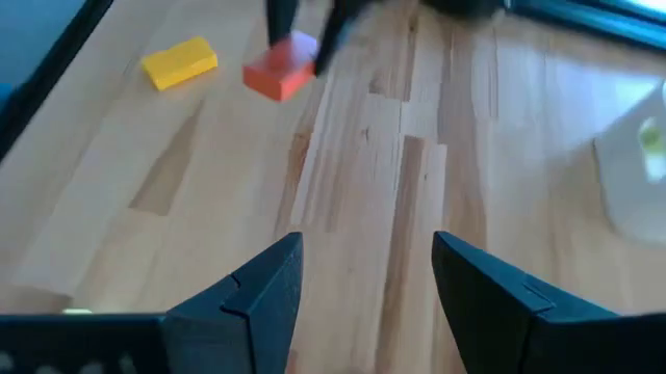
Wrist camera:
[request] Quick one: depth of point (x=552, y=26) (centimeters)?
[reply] The camera is 44.4 cm from point (x=552, y=26).
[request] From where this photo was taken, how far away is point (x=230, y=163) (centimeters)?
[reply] Close to 29.6 cm.
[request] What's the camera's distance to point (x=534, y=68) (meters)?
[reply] About 0.407 m from the camera.
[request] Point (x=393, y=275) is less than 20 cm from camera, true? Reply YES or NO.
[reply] NO
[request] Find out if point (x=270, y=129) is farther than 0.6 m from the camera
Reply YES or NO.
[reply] NO
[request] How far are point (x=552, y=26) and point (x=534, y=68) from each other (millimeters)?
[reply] approx 91 mm
